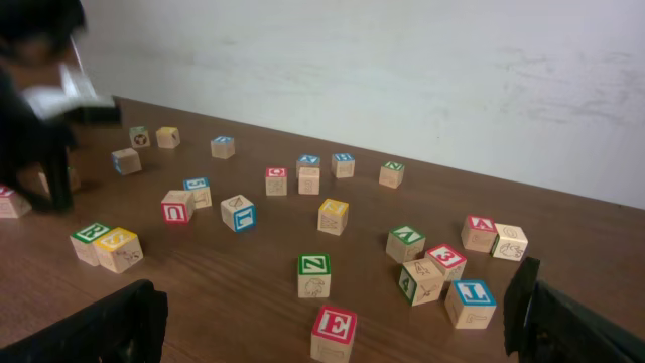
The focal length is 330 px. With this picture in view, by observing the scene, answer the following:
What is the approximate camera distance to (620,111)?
0.47 m

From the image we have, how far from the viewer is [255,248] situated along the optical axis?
380mm

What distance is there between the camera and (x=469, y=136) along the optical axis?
0.57m

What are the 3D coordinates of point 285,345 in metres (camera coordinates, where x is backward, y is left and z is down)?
(-0.274, 0.029, 0.139)

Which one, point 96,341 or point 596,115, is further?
point 596,115

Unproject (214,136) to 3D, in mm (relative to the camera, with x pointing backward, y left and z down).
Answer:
(-681, 220, -91)

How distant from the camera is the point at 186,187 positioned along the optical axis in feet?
1.44

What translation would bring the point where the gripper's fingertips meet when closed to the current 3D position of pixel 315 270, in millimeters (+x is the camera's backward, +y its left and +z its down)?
(-216, 3, 51)

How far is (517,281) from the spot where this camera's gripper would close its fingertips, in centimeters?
5.5

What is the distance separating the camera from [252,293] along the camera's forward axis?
0.32m

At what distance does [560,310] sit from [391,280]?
0.28 metres

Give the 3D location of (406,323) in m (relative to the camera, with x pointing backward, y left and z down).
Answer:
(-0.299, -0.080, 0.131)

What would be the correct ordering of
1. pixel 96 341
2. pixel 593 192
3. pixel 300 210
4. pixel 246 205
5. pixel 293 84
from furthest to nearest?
pixel 293 84, pixel 593 192, pixel 300 210, pixel 246 205, pixel 96 341

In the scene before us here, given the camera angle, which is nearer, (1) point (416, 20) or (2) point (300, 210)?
(2) point (300, 210)

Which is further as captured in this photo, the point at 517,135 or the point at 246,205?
the point at 517,135

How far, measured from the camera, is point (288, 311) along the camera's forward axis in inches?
12.02

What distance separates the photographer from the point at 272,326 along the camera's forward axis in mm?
289

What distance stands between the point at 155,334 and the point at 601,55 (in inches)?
23.86

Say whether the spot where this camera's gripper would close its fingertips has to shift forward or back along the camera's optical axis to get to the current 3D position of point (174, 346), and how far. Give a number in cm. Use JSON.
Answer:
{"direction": "forward", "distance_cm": 17.2}

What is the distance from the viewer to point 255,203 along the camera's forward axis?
0.47 meters

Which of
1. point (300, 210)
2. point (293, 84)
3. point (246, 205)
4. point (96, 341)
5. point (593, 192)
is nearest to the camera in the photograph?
point (96, 341)

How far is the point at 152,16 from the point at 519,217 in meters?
0.84

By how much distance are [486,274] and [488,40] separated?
0.35 metres

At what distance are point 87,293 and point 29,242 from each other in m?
0.13

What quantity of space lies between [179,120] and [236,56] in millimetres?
203

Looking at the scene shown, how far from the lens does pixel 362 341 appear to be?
0.919ft

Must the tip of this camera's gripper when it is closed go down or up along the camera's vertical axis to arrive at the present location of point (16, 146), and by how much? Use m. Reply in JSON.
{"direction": "up", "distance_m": 0.061}
